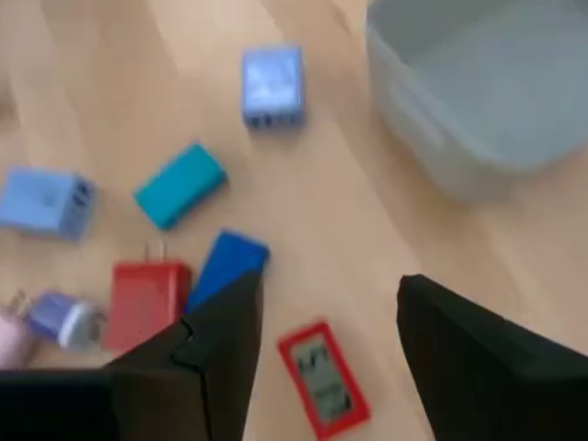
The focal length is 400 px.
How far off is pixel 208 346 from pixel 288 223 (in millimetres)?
213

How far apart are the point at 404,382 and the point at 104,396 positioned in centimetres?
23.2

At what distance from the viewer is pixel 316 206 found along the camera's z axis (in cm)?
27.8

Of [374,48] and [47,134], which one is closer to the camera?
[374,48]

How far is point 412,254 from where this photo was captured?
10.21 inches

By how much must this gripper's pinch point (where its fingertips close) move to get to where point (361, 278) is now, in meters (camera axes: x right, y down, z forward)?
(0.033, 0.020, 0.149)

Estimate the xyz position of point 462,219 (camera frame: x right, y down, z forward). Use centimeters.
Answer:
(11.2, 0.0, 26.2)

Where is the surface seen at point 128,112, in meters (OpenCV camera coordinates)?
(-0.135, -0.088, 0.323)

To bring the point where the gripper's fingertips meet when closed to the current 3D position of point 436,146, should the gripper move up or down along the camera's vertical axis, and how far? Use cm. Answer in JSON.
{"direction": "up", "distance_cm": 6.3}

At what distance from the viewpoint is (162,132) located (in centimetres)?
31.2

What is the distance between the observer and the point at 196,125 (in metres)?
0.31

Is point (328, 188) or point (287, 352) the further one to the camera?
point (328, 188)

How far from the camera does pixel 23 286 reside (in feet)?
0.94

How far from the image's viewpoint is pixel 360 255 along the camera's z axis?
10.36 inches

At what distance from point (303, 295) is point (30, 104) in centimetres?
28.6

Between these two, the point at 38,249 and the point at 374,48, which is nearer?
the point at 374,48

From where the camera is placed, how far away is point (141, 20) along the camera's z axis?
13.90 inches

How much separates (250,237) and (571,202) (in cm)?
21.4

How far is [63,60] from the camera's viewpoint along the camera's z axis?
13.73 inches

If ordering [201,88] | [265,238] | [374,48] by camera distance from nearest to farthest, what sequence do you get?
[374,48] → [265,238] → [201,88]

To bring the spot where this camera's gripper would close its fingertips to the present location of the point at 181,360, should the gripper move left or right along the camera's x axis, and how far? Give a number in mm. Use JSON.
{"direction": "left", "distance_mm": 28}

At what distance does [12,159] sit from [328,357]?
294mm

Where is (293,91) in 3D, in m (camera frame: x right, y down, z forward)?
(0.000, -0.090, 0.277)

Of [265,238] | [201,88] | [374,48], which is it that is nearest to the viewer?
[374,48]

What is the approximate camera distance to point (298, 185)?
284 millimetres

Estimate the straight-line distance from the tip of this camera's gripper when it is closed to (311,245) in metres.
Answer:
0.16
